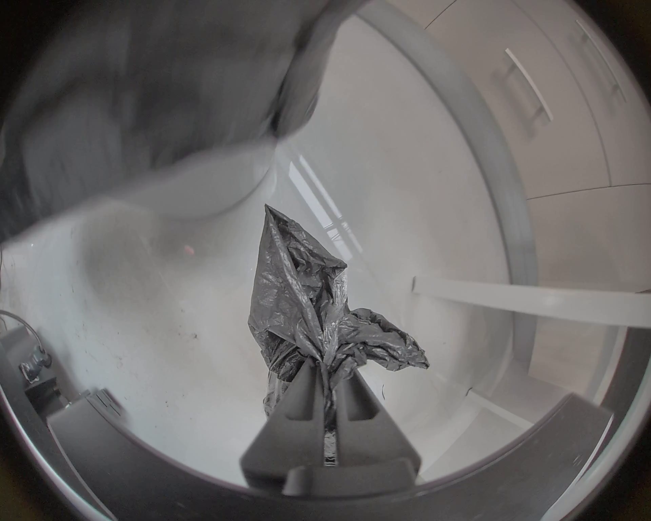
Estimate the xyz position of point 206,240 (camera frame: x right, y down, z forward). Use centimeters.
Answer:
(-15.0, -2.6, 19.3)

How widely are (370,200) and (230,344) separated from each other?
29.2 centimetres

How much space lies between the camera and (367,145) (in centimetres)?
25.9

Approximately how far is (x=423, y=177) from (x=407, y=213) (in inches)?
3.77

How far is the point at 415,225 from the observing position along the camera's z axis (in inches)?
11.64

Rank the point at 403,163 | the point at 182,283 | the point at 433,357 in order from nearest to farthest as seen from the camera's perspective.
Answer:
the point at 182,283
the point at 403,163
the point at 433,357

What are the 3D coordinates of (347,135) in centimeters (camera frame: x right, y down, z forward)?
(3.4, -20.4, 24.7)

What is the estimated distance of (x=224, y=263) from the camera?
0.201 m

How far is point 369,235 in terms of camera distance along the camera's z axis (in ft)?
0.867

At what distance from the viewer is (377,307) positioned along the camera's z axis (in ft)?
0.894

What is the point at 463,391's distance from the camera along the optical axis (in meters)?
0.402

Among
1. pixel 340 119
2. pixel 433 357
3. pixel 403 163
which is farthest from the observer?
pixel 433 357

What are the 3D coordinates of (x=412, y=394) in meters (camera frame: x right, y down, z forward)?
(0.195, 0.301, 0.314)

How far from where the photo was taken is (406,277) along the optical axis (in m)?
0.292

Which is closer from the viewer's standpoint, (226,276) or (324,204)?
(226,276)

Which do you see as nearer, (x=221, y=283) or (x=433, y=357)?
(x=221, y=283)

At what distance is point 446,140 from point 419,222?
25.7 cm

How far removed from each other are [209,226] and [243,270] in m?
0.072

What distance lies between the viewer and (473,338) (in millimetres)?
390

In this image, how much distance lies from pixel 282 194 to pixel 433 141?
14.13 inches

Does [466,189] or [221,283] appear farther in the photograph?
[466,189]

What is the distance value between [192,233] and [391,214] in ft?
0.965

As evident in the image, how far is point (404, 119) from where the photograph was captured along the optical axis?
0.282 meters
